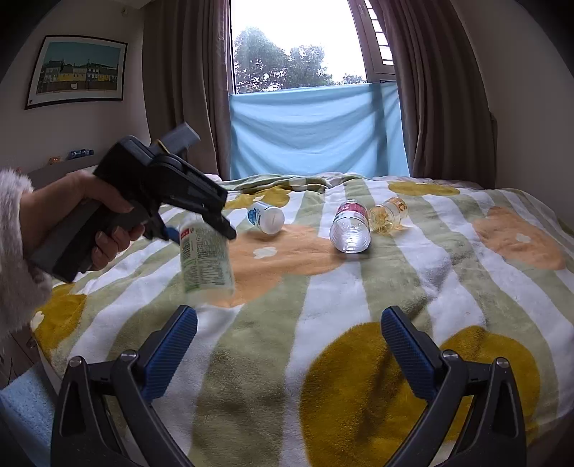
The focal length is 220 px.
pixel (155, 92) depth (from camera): 40.0 in
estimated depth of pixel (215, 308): 9.9 in
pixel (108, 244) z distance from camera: 5.7 in
